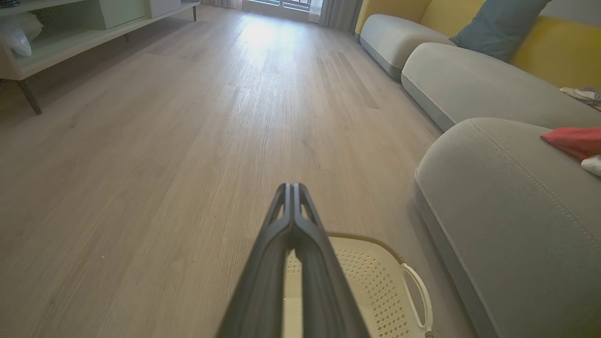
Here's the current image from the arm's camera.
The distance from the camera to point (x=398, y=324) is 0.413 meters.
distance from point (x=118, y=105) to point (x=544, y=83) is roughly 1.907 meters
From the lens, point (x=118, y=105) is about 0.929 meters away.
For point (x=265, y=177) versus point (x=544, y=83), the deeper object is point (x=544, y=83).
